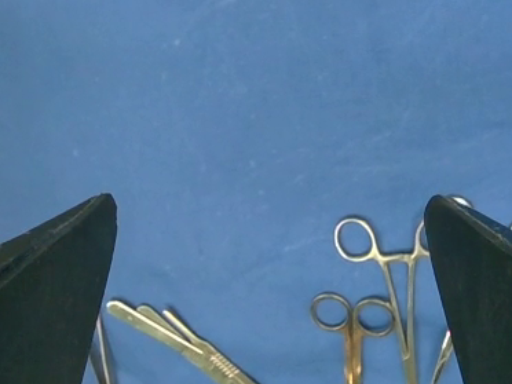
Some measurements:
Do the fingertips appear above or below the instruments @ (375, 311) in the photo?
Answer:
above
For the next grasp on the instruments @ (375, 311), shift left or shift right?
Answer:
right
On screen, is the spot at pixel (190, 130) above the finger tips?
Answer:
yes
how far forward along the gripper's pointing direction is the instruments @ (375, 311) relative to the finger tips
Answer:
~2.0 in
